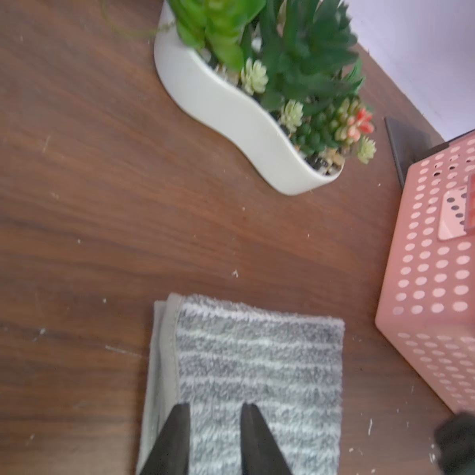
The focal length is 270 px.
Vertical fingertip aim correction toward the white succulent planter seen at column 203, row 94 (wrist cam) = up
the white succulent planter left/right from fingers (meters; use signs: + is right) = -0.006
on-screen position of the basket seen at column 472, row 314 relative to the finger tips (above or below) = above
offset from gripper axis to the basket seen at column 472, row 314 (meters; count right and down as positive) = [0.190, 0.034]
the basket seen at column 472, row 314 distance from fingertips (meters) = 0.215
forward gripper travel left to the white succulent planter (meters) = 0.133
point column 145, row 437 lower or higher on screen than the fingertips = lower
